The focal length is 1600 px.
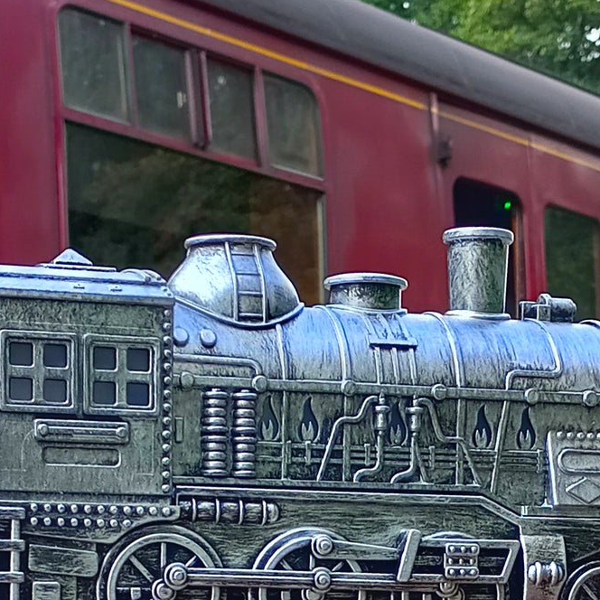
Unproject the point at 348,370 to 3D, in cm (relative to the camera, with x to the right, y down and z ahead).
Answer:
(5, 8, 172)

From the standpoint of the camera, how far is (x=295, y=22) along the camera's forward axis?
144 inches

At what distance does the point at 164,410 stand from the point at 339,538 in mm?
227

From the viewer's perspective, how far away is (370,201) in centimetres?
374

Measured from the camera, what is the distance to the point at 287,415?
1701mm

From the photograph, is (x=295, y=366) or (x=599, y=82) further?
(x=599, y=82)

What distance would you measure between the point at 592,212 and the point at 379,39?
838 millimetres

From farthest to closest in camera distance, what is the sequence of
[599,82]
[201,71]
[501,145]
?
[599,82] > [501,145] > [201,71]

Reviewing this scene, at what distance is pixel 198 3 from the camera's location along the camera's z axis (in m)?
3.43

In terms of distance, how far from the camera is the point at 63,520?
1599 mm

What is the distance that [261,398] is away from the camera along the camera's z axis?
1.69 m

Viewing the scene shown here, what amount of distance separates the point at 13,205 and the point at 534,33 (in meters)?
12.1

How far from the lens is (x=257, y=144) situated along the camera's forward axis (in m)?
3.46

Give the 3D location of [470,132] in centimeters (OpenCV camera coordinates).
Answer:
(43, -42, 406)

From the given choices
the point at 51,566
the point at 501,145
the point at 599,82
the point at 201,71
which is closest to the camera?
the point at 51,566

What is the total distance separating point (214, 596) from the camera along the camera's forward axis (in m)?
1.63

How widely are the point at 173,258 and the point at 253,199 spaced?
247 millimetres

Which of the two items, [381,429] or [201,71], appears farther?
[201,71]

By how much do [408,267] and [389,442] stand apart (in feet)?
6.92

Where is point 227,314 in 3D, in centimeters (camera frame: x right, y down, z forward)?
(-8, 2, 174)

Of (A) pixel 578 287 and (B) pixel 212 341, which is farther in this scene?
(A) pixel 578 287

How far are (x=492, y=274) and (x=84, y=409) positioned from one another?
1.74 ft

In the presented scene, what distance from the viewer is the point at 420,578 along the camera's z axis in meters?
1.68
